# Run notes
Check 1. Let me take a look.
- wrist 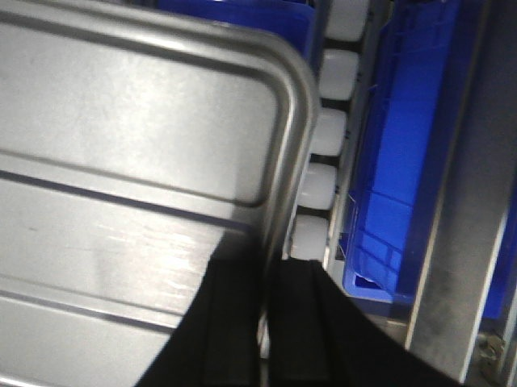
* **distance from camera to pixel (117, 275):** 121 mm
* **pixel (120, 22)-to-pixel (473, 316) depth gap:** 110 mm
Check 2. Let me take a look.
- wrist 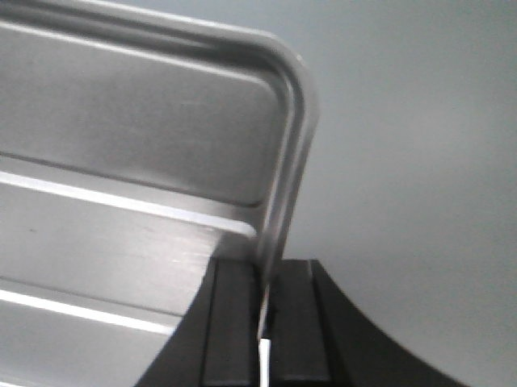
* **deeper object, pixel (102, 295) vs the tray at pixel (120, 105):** pixel (102, 295)
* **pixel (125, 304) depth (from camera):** 134 mm
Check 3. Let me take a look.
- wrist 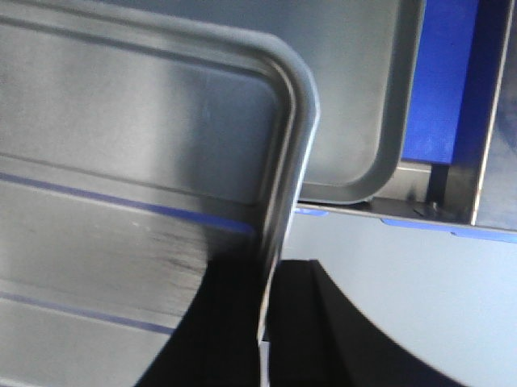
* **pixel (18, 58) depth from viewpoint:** 118 mm
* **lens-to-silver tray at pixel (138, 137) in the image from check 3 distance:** 115 mm
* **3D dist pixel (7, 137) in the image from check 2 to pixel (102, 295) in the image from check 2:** 61 mm
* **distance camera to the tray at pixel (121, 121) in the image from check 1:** 108 mm
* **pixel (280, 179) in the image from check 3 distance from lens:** 113 mm
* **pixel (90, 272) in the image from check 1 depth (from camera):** 121 mm
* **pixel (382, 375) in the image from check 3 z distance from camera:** 61 mm
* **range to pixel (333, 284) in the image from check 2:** 97 mm
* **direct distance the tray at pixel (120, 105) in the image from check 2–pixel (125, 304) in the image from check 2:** 67 mm
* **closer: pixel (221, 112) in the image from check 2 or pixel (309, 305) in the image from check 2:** pixel (309, 305) in the image from check 2
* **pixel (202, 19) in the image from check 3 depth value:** 268 mm
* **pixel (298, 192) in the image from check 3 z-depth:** 109 mm
